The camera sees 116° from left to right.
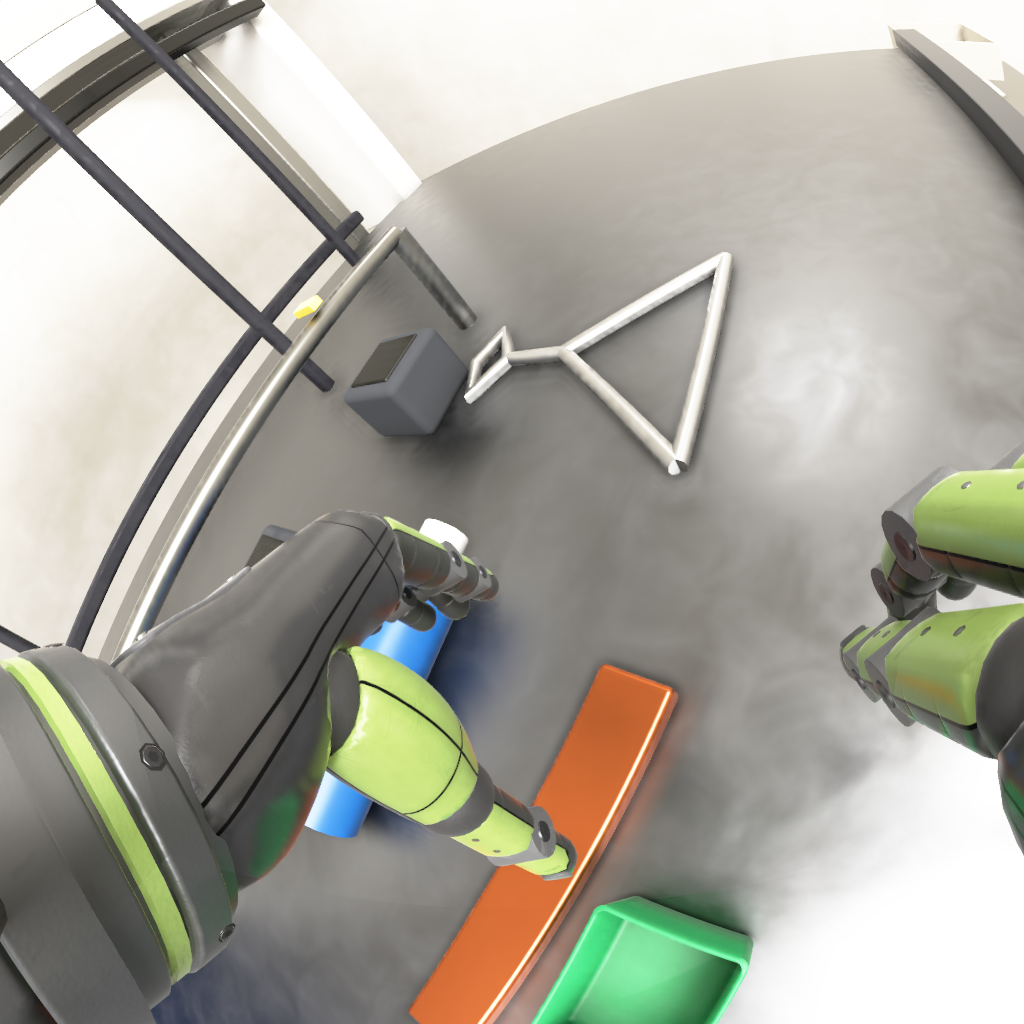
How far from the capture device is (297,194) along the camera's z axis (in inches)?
35.69

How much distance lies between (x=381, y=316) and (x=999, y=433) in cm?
90.1

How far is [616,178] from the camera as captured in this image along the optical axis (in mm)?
692

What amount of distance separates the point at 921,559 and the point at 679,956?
251 mm

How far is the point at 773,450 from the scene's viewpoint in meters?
0.32

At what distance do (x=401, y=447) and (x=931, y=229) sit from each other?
62.8cm

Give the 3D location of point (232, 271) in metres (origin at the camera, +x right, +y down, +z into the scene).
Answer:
(-2.036, -1.752, 3.004)

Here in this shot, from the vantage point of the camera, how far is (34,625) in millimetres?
2132

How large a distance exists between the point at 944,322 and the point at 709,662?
0.33 m

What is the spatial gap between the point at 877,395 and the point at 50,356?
372.1cm

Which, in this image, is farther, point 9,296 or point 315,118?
point 9,296

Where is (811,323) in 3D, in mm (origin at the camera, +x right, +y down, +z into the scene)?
(250, -157, 351)

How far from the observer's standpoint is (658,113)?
0.81 m

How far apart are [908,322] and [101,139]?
4274mm

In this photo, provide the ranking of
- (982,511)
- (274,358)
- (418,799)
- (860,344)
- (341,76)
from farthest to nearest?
(341,76) > (274,358) > (860,344) > (418,799) > (982,511)

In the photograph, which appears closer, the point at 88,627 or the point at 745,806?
the point at 745,806

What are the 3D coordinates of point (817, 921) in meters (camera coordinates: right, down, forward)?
(0.152, 0.204, 0.160)

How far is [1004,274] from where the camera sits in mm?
254

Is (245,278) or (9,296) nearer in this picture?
(9,296)

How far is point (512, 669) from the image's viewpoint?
1.117ft

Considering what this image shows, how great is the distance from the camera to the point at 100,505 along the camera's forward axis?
8.196 ft

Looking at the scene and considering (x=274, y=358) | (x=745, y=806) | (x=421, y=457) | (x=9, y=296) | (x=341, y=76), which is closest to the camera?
(x=745, y=806)

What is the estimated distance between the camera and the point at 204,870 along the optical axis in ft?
0.15
